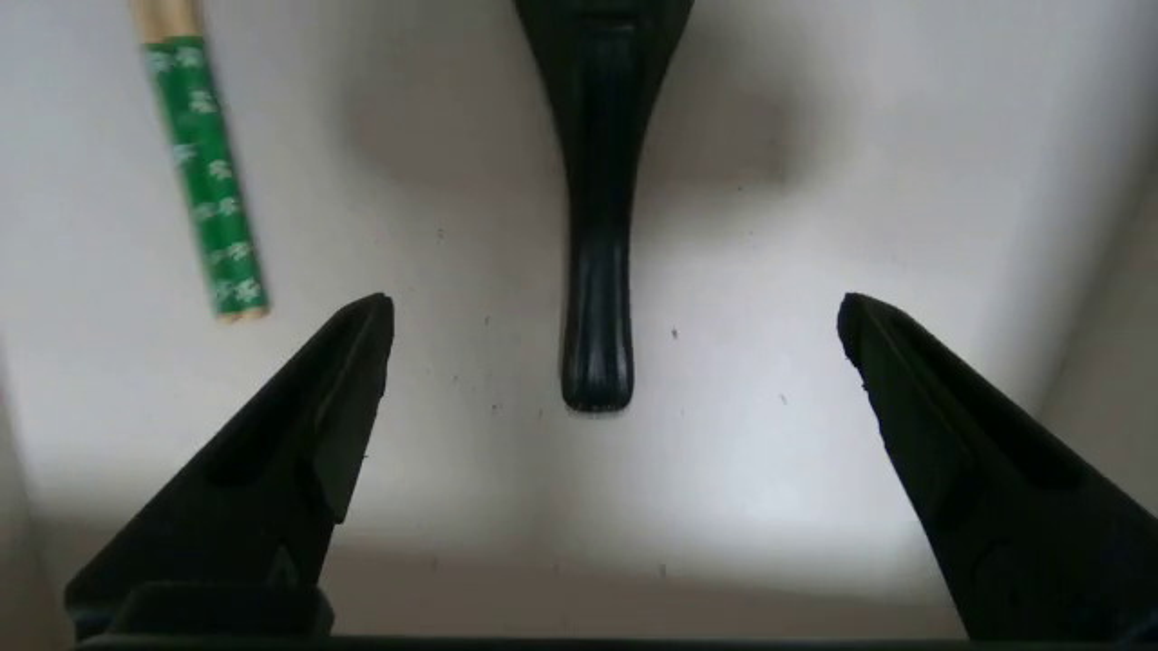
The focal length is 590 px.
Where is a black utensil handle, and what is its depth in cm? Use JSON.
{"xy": [597, 344], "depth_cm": 17.9}
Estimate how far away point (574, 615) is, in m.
0.23
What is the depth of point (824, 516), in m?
0.21
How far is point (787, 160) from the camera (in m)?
0.17
